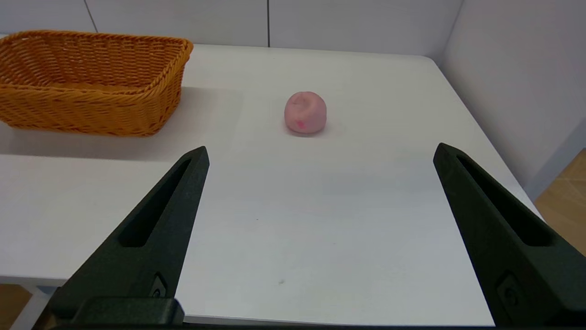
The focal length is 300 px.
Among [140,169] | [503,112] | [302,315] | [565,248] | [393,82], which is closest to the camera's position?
[565,248]

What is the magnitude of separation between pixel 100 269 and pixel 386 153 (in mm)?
365

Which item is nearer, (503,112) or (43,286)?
(43,286)

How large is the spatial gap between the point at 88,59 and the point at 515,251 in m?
0.603

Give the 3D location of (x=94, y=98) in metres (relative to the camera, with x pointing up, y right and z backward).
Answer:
(0.080, -0.232, -0.342)

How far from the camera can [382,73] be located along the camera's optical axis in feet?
1.927

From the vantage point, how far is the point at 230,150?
1.293 feet

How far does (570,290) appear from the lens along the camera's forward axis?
0.064 m

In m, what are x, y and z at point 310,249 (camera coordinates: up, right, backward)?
(-0.077, 0.016, -0.280)

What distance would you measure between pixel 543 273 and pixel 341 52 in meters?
0.670

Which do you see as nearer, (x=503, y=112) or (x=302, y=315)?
(x=302, y=315)

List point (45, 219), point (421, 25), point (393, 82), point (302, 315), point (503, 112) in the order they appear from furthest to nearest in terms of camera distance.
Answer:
point (421, 25) > point (393, 82) > point (503, 112) > point (45, 219) > point (302, 315)

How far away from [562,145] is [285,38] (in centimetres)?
53.6

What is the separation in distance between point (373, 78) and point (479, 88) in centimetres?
18.0

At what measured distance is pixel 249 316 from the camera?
9.12 inches

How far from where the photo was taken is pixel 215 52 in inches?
26.05

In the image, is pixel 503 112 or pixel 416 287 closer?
pixel 416 287

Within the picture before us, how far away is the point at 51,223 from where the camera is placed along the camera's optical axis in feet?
0.980

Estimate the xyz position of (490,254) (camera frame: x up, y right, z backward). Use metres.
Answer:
(-0.025, 0.057, -0.086)

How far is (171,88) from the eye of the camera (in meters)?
0.413

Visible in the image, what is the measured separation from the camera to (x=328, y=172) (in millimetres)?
361

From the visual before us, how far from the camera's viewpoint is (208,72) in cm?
58.1

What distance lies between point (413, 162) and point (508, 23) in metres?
0.264
